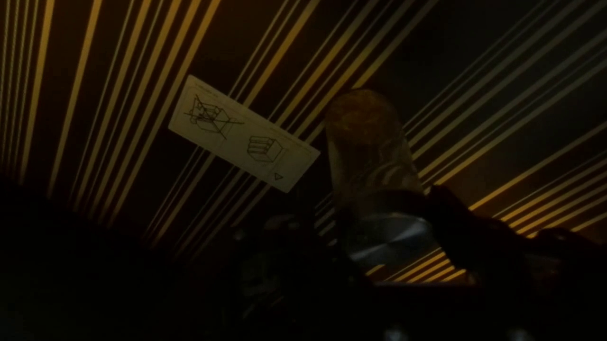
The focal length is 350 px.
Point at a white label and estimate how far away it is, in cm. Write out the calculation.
Pixel: (214, 121)
Edges: (179, 101), (303, 174)
Size in the image = √((303 - 179)² + (174 - 101)²) = 144 px
True size ≈ 9.9 cm
Distance = focal length × true size / size in the image = 350 × 9.9 / 144 = 24.1 cm
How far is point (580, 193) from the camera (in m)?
0.23
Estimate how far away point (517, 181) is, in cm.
23.3
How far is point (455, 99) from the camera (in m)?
0.20
